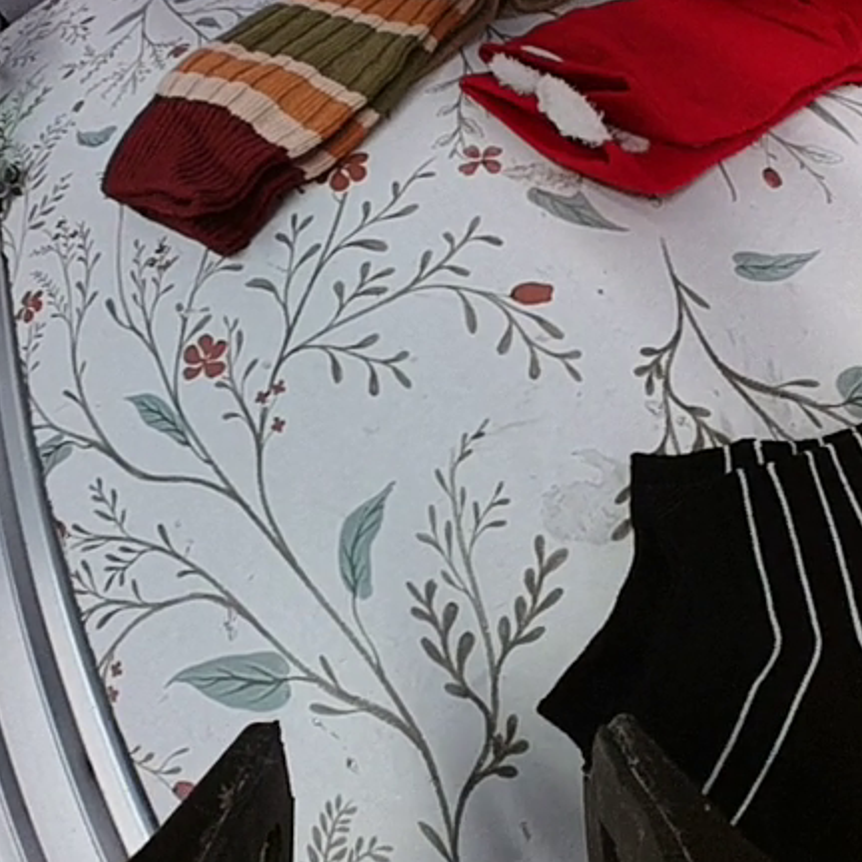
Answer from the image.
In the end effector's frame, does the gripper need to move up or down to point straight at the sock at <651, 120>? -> up
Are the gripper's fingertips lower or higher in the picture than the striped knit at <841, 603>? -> lower
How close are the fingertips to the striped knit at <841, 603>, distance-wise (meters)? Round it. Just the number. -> 0.09
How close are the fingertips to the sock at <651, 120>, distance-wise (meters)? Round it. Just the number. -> 0.17
